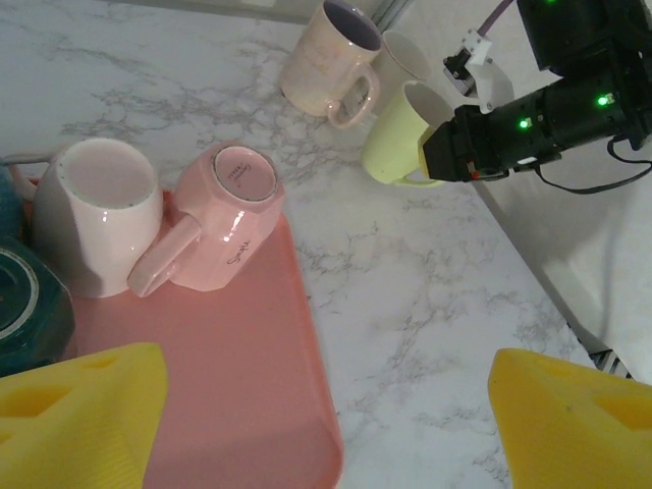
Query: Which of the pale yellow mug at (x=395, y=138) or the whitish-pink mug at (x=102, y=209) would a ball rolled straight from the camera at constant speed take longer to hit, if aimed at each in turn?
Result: The pale yellow mug.
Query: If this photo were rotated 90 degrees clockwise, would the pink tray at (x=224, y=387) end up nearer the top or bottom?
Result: Top.
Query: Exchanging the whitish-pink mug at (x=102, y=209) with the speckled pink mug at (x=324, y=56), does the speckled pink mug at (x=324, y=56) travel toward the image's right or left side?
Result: Left.
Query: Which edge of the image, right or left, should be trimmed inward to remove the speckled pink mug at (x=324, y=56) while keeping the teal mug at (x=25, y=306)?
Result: Right.
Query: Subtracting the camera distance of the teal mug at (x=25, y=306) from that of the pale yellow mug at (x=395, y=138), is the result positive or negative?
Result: Positive.
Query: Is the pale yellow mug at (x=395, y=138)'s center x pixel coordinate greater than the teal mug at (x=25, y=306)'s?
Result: Yes.
